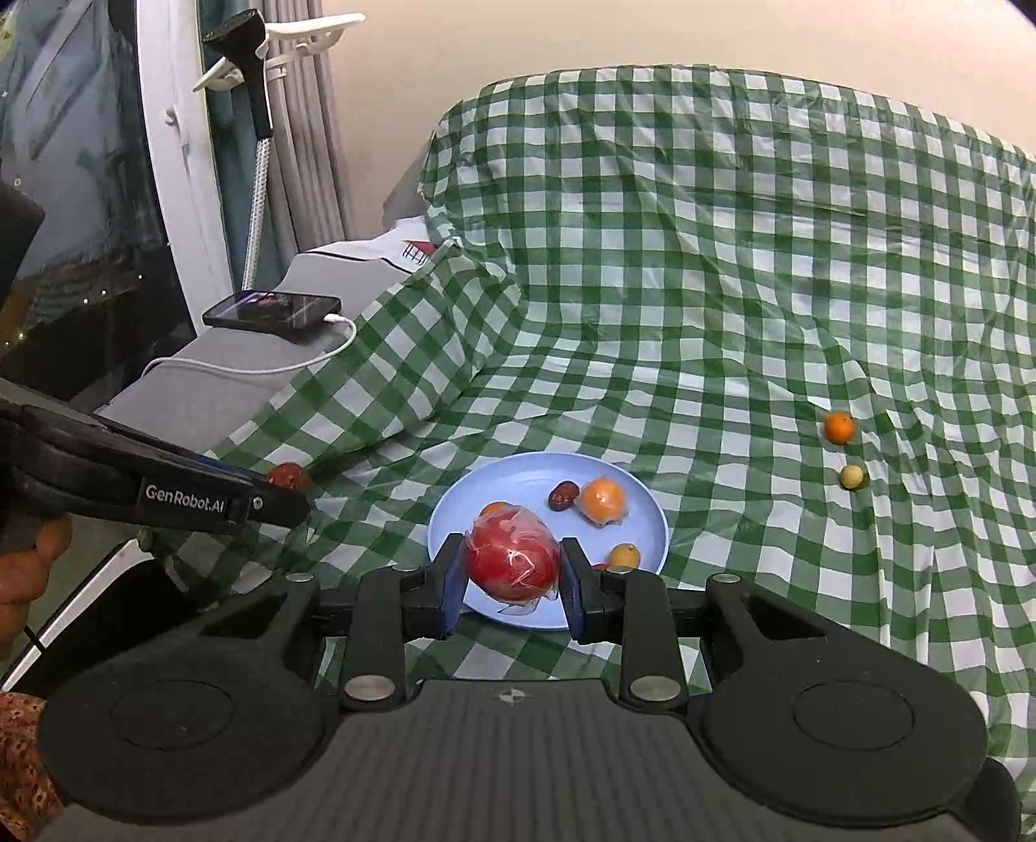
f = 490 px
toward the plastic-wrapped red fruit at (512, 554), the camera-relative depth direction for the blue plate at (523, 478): closer
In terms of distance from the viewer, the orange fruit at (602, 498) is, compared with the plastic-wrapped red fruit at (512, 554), farther.
